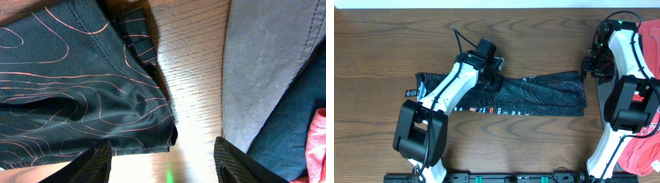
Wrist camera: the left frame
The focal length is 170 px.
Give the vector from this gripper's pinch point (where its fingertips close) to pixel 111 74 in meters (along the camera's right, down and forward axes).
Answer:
(-0.040, -0.048, 0.037)

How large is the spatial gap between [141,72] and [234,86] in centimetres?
8.6

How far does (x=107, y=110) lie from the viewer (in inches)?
6.41

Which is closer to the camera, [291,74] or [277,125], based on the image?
[291,74]

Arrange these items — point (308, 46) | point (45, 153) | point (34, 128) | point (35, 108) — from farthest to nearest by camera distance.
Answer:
point (45, 153)
point (34, 128)
point (35, 108)
point (308, 46)

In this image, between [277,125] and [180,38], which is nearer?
[180,38]

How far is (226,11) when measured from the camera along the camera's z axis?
0.119m

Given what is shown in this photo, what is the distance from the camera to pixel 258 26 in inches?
4.65

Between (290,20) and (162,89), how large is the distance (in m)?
0.113

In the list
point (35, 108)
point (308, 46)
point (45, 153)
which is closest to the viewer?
point (308, 46)

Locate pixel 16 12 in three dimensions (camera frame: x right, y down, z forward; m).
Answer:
(-0.101, -0.055, 0.115)

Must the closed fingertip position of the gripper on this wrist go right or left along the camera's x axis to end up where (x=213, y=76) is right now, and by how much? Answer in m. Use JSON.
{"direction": "right", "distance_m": 0.049}

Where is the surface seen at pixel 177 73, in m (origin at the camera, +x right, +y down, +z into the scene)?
(0.015, -0.015, 0.152)

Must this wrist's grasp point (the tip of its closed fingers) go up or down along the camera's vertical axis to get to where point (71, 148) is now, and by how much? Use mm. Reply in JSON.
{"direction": "down", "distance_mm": 40}

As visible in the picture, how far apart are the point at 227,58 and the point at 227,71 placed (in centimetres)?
1.3

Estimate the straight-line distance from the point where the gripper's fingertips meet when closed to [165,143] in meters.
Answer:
0.092

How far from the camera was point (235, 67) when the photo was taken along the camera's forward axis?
0.140m

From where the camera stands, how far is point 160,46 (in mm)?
134

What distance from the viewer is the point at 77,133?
0.201 meters

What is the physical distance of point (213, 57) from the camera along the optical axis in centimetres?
14.2

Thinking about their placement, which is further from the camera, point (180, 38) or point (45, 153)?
point (45, 153)

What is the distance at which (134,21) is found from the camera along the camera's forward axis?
10.9 cm

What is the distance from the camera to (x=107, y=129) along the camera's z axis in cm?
19.6

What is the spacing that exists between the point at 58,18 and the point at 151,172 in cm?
25.9

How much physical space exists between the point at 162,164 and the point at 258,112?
17.2cm

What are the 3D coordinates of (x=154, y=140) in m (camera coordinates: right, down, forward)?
(-0.008, 0.057, 0.190)

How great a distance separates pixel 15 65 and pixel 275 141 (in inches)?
9.72
